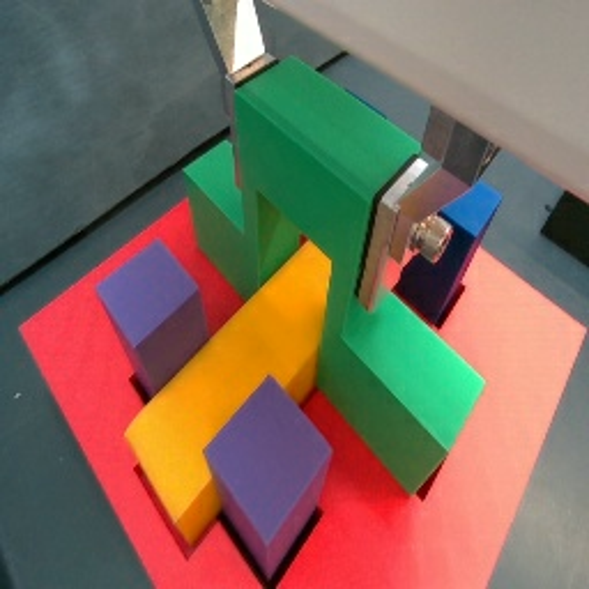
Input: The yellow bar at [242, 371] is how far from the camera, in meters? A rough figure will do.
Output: Maybe 0.16 m.
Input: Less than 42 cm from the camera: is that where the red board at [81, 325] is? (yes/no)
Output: Yes.
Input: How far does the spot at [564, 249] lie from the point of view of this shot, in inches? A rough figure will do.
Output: The depth is 12 in.
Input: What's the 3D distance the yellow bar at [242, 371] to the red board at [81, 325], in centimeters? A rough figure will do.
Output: Looks like 10 cm.
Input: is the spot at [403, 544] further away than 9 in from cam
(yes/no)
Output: No.
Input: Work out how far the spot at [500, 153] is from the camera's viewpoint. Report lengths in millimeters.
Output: About 374 mm from the camera.
